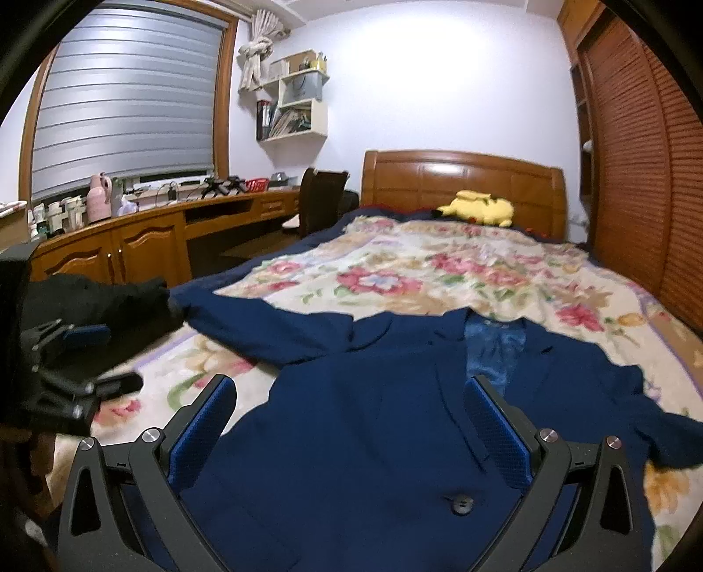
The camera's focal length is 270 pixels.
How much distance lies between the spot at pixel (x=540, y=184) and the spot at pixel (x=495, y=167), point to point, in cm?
It comes to 33.3 centimeters.
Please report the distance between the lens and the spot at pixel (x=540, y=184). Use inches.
Around 54.1 inches.
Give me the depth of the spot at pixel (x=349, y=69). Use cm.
Looks like 159.2 centimeters.
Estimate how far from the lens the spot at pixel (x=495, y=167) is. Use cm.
Maybe 147.2 centimeters.
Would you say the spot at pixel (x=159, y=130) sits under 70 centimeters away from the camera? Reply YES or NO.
NO
